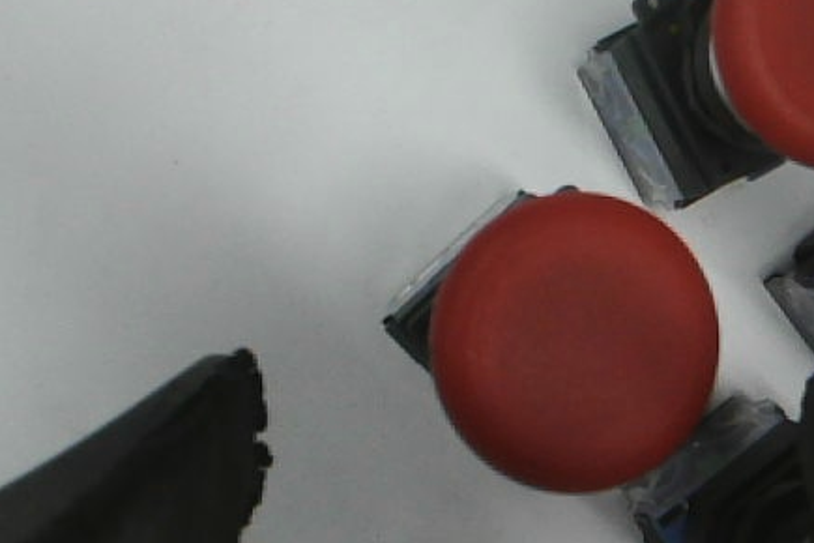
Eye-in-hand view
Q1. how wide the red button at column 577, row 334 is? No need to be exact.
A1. About 38 millimetres, judging by the image.

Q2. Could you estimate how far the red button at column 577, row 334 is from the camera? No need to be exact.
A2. That's 118 millimetres.

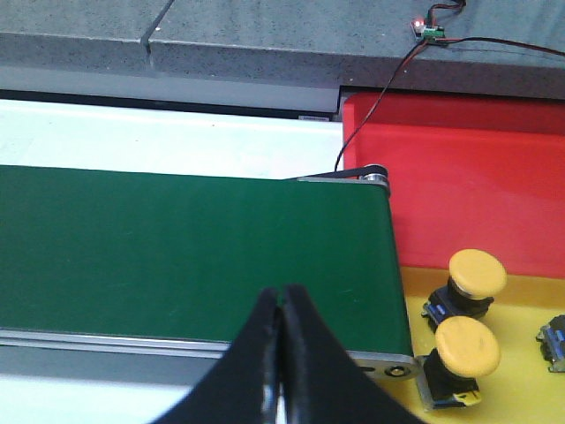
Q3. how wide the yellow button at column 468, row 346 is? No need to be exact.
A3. About 37 millimetres, judging by the image.

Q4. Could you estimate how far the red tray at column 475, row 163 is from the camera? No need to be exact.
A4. That's 488 millimetres.

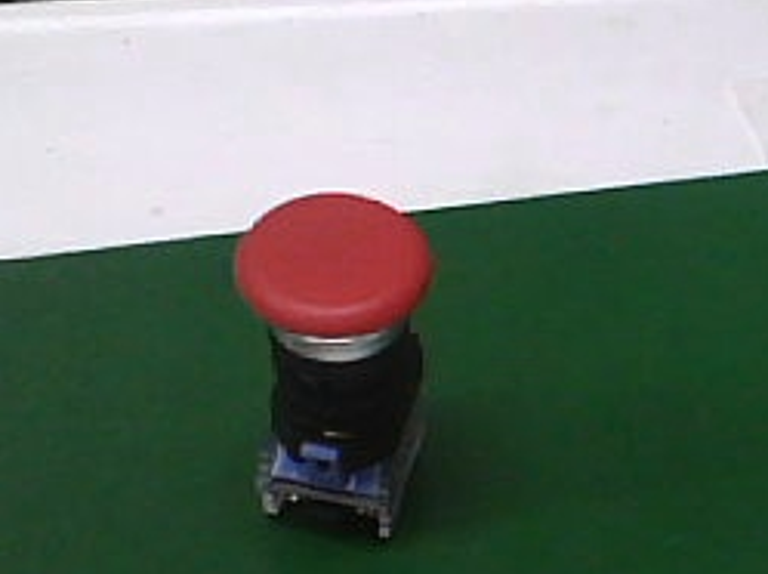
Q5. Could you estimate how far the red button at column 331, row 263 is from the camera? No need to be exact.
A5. That's 293 millimetres.

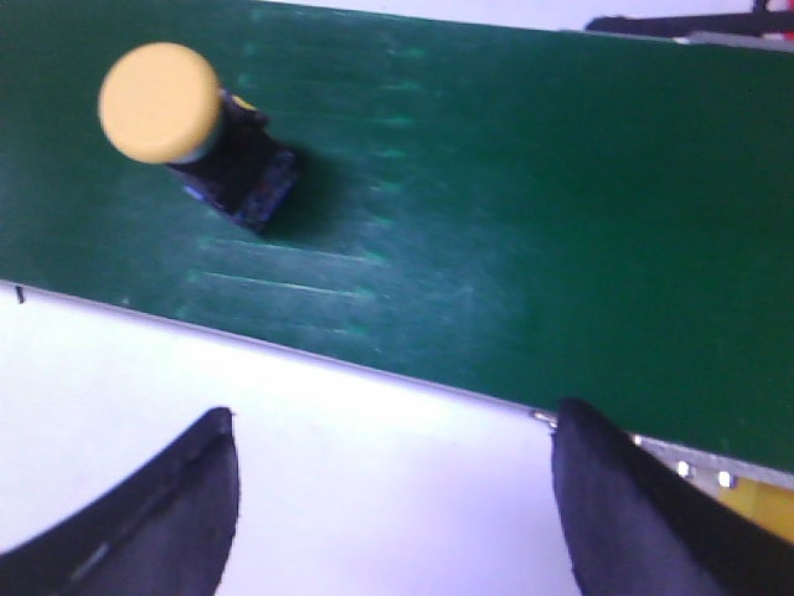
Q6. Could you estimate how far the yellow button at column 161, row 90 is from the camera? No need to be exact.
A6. That's 177 millimetres.

